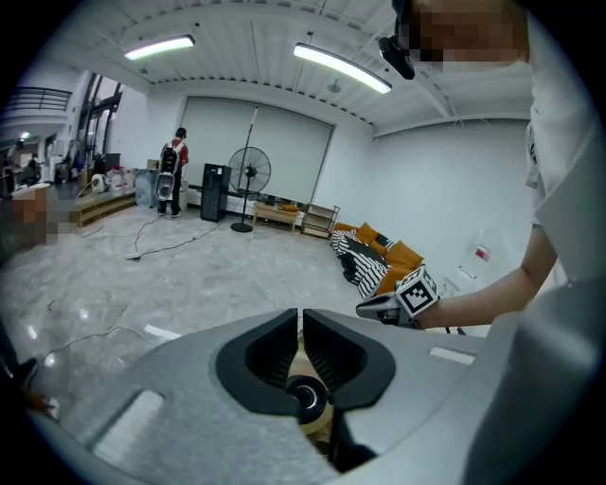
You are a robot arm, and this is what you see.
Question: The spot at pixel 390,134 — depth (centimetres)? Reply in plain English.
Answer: The spot at pixel 390,134 appears at a camera distance of 244.2cm.

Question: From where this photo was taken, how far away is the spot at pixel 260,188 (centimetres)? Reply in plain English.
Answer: The distance from the camera to the spot at pixel 260,188 is 238.1cm.

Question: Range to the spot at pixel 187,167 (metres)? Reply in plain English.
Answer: The distance from the camera to the spot at pixel 187,167 is 2.658m.

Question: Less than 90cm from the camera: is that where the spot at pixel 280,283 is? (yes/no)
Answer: no

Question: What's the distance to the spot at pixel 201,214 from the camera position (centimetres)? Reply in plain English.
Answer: From where the picture was taken, the spot at pixel 201,214 is about 239.1cm away.

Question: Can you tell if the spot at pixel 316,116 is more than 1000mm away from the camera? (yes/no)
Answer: yes

